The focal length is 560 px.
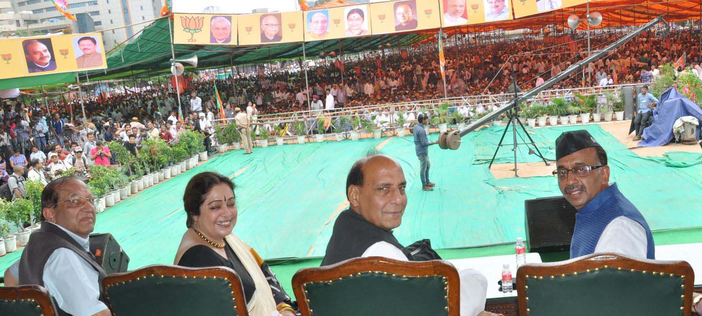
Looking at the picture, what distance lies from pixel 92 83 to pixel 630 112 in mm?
24591

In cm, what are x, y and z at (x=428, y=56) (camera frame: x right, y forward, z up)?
(290, 2075, 380)

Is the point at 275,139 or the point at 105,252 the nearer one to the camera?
the point at 105,252

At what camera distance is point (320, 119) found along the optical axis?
13.3 meters

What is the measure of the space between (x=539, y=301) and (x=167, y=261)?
15.6ft

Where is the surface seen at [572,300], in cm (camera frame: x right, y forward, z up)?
(53, 132, -34)

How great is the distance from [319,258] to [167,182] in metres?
5.47

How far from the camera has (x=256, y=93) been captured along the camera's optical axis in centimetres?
2011

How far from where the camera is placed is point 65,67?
10.5 m

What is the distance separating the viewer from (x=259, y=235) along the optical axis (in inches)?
241

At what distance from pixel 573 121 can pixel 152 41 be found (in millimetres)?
10467

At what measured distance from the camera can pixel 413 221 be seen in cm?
611

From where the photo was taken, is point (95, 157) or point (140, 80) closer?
point (95, 157)

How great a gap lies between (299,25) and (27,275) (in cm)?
1260

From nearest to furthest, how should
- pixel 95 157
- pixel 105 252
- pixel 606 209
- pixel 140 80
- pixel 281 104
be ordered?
pixel 606 209
pixel 105 252
pixel 95 157
pixel 281 104
pixel 140 80

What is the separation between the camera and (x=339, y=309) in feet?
4.57

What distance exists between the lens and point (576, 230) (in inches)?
77.9

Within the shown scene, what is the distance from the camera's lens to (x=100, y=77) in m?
20.2

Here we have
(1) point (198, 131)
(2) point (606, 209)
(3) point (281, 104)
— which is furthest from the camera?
(3) point (281, 104)

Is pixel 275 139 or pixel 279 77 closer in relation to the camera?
pixel 275 139

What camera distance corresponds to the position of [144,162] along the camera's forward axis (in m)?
9.60

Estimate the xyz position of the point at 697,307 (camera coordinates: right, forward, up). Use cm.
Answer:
(100, 161, -43)

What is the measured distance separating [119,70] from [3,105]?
11.9ft
